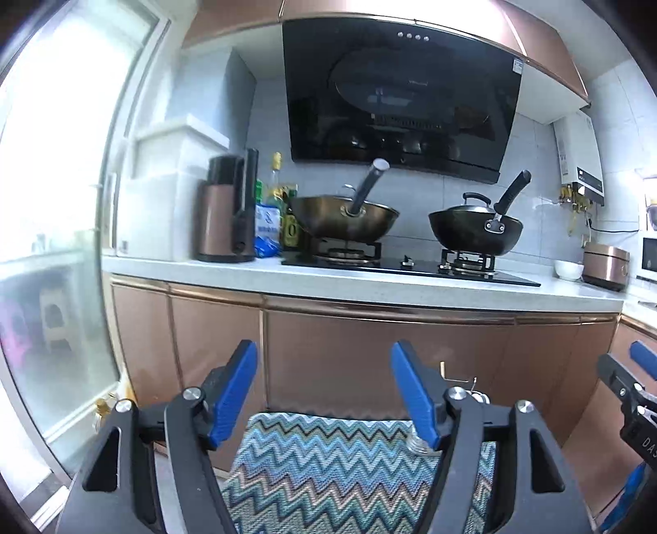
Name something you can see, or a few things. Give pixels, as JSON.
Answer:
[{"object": "holder", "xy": [419, 442]}, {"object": "glass door", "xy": [53, 206]}]

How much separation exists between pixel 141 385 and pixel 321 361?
0.636 m

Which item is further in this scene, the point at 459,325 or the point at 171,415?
the point at 459,325

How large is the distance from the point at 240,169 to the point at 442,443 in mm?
573

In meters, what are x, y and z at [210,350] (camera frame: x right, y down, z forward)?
(-0.276, 0.176, 0.542)

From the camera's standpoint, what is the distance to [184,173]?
50.4 centimetres

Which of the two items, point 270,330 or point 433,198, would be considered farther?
point 433,198

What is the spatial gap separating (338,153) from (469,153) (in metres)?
0.541

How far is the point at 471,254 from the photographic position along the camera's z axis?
0.712 metres

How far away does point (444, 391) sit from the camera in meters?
0.075

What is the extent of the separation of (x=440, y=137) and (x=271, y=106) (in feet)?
2.492

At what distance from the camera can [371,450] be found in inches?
16.66

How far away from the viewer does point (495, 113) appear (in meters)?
0.634

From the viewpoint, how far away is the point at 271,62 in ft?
2.591

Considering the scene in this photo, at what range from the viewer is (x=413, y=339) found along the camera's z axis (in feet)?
1.581

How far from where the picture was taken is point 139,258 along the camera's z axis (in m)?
0.525

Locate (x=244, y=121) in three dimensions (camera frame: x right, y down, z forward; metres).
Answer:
(-0.363, -0.699, 0.940)

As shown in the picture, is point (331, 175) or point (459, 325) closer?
point (459, 325)
